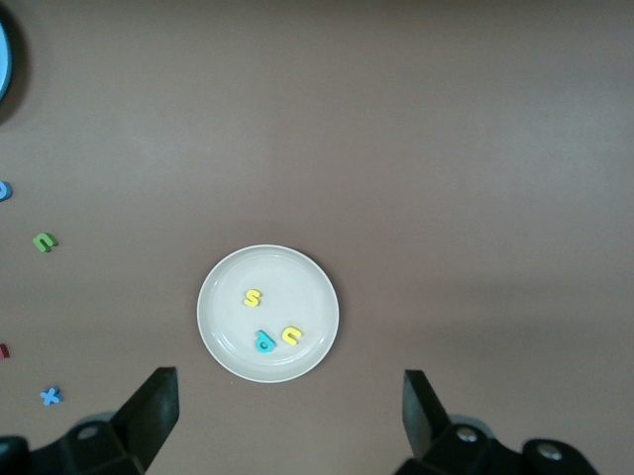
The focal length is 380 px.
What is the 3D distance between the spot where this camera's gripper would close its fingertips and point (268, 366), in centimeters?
41.6

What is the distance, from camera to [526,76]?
507 mm

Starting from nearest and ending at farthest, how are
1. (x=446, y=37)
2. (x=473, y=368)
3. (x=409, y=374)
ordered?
(x=409, y=374) → (x=446, y=37) → (x=473, y=368)

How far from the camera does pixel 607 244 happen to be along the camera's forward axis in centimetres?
52.7

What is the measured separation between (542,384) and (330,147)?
17.99 inches

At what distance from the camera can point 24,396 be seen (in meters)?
0.58

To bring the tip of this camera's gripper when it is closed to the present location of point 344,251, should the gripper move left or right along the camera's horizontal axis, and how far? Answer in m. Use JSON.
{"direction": "right", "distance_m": 0.046}

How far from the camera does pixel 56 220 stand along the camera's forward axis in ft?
1.81

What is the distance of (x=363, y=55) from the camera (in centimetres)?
51.2

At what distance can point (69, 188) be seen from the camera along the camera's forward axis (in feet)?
1.79

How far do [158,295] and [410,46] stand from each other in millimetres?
497

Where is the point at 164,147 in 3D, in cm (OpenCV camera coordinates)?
(-21.7, -12.8, 53.5)

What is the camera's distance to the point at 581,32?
49.9 cm

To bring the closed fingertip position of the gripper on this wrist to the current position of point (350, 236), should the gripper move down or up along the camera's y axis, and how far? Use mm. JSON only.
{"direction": "up", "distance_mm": 64}

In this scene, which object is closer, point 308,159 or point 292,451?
point 308,159

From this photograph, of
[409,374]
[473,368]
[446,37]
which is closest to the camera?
[409,374]

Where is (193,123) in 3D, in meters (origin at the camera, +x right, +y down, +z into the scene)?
(-0.174, -0.161, 0.530)

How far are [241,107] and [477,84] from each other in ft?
1.05

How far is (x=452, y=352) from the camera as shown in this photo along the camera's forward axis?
55.1 cm

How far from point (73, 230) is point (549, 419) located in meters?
0.75

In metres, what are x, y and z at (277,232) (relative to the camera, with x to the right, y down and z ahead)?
(-0.059, -0.010, 0.542)

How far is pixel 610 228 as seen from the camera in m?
0.53

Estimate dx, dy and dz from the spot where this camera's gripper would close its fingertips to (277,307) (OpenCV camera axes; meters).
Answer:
(-0.049, 0.038, 0.386)

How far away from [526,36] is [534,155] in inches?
6.19

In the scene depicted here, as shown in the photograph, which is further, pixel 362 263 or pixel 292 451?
pixel 292 451

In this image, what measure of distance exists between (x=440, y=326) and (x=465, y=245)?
0.393 feet

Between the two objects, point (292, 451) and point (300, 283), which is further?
point (292, 451)
